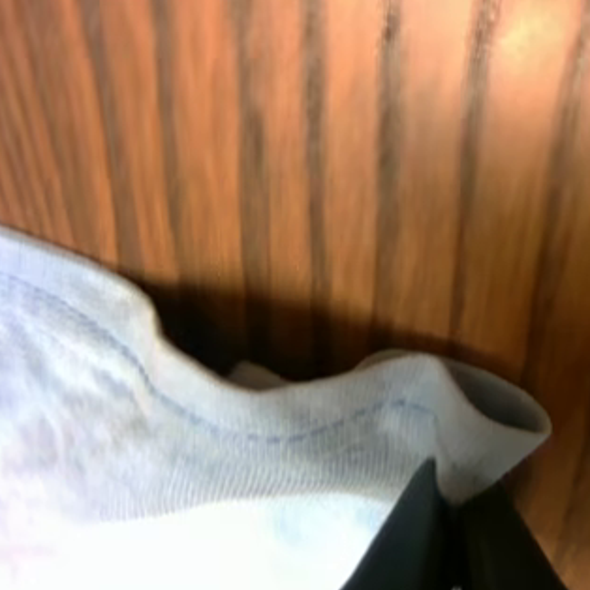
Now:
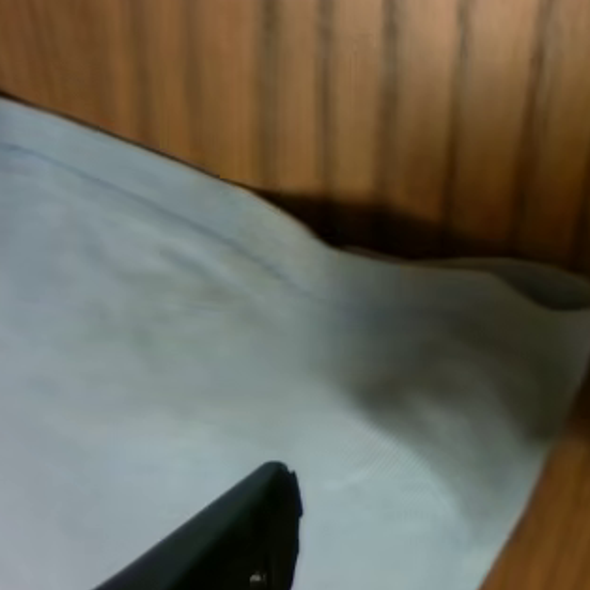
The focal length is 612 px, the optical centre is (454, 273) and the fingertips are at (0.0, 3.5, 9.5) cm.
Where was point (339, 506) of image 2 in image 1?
out of view
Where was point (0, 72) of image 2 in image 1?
out of view
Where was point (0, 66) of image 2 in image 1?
out of view
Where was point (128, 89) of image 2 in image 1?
[109, 206]
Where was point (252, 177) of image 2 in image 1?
[237, 297]
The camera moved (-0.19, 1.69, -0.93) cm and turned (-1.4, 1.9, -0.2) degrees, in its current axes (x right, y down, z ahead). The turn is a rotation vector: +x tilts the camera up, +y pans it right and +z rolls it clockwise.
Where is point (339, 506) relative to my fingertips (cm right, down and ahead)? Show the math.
In image 1: out of view, so can't triangulate
Depth ≈ 13.3 cm
Right of the camera = (x − centre x) × depth / focal length = (339 − 454) × 13.3 / 612 = -2.5 cm
Down from the camera = (y − centre y) × depth / focal length = (506 − 273) × 13.3 / 612 = 5.1 cm
From the fingertips = (right, down, depth) − fingertips = (-2.5, 5.1, 13.3) − (0.0, 3.5, 9.5) = (-2.5, 1.6, 3.8) cm
Would closing now pinch that exact spot? no
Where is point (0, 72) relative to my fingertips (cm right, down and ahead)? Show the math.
In image 1: out of view, so can't triangulate
Depth ≈ 9.9 cm
Right of the camera = (x − centre x) × depth / focal length = (0 − 454) × 9.9 / 612 = -7.3 cm
Down from the camera = (y − centre y) × depth / focal length = (72 − 273) × 9.9 / 612 = -3.3 cm
From the fingertips = (right, down, depth) − fingertips = (-7.3, -3.3, 9.9) − (0.0, 3.5, 9.5) = (-7.3, -6.8, 0.4) cm
Would closing now pinch that exact spot? no
